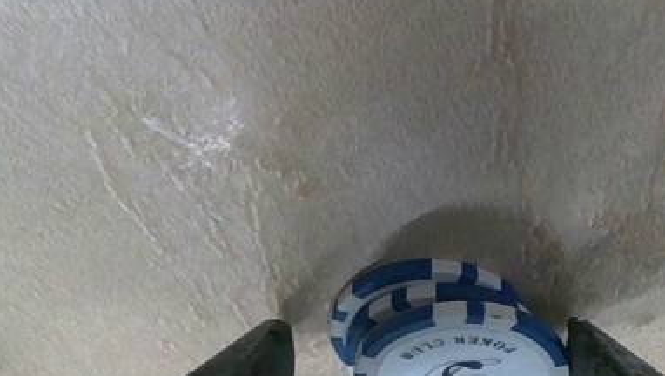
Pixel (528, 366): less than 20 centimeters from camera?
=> Yes
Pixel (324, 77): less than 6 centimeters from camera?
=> No
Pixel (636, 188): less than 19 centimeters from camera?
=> Yes
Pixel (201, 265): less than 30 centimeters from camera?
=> Yes
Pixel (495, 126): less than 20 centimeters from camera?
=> Yes
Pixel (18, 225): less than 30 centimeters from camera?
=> Yes
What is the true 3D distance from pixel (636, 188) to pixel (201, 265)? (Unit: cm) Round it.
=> 8
